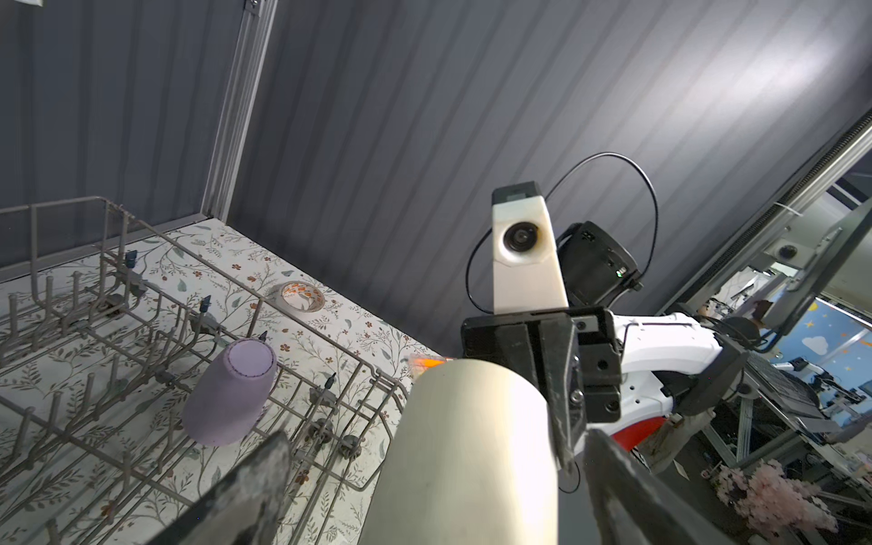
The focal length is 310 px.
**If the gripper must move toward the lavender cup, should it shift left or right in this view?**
left

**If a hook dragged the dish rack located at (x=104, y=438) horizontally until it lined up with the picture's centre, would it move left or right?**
right

